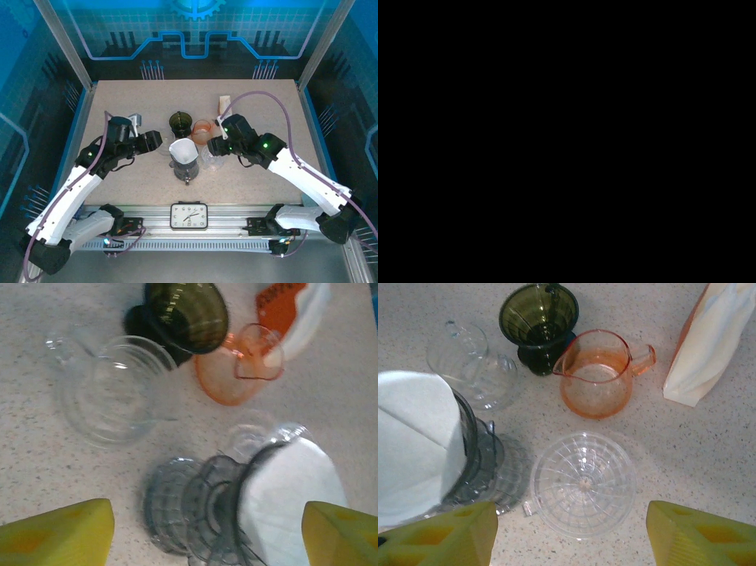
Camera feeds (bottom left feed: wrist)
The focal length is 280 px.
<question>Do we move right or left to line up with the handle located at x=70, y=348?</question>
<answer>Left</answer>
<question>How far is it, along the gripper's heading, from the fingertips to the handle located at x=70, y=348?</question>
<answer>Roughly 23.4 centimeters</answer>
